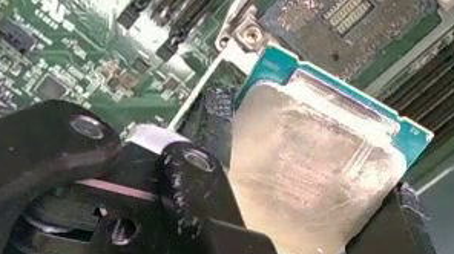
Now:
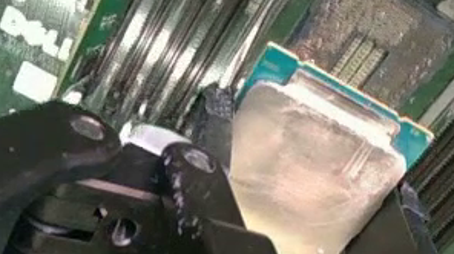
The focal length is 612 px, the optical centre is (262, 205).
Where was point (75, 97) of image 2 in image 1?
out of view
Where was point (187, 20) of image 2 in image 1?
out of view
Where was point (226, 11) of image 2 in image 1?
out of view
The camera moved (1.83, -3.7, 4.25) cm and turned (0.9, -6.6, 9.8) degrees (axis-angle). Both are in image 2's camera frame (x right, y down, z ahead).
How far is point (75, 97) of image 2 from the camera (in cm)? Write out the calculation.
Match in image 1: out of view, so can't triangulate
Depth ≈ 20.7 cm
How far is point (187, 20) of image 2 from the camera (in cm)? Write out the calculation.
Match in image 1: out of view, so can't triangulate
Depth ≈ 20.5 cm
